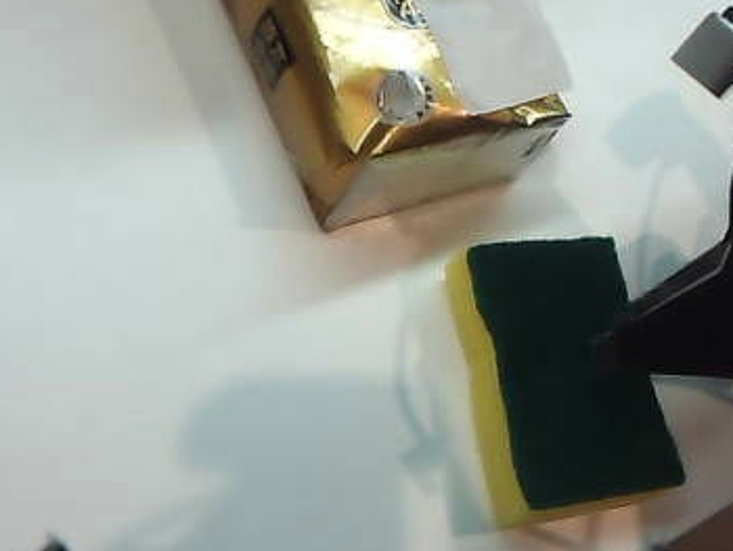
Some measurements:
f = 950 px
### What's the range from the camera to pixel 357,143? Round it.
34 cm from the camera.

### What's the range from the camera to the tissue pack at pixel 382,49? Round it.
35 cm from the camera.

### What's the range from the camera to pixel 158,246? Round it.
36 cm from the camera.

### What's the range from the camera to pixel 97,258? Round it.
35 cm from the camera.

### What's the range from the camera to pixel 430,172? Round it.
37 cm from the camera.

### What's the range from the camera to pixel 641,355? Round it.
34 cm from the camera.

